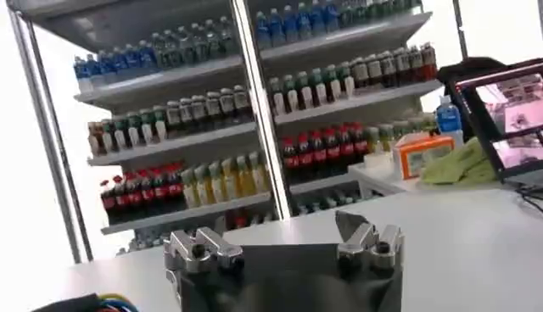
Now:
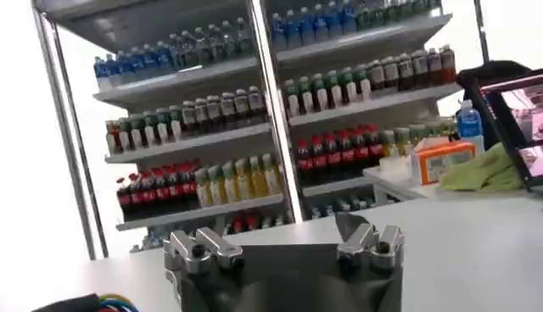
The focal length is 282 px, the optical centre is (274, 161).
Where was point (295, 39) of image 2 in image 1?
[279, 37]
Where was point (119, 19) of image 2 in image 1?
[99, 19]
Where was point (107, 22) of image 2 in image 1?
[87, 21]
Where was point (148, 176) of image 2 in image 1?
[133, 178]
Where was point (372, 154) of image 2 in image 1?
[357, 151]
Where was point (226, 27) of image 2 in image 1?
[210, 26]
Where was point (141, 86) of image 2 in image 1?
[123, 87]
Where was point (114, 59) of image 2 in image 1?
[96, 59]
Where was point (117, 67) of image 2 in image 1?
[98, 67]
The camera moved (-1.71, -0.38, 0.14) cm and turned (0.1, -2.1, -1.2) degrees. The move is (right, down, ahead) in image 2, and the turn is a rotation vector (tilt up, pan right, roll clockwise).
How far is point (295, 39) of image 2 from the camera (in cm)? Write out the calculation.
Same point in image 1: (279, 37)
Lens distortion: small
With the camera's turn undone = (279, 37) rotated by (-0.1, 2.1, 1.2) degrees = (292, 38)
Disparity in x = 292 - 295 = -3 px, too small to triangulate
Estimated depth: about 145.8 cm
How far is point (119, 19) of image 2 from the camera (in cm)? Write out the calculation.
Same point in image 1: (99, 19)
Lens distortion: small
With the camera's turn undone = (99, 19) rotated by (-0.1, 2.1, 1.2) degrees = (116, 19)
Disparity in x = 116 - 119 = -3 px, too small to triangulate
Estimated depth: about 146.7 cm
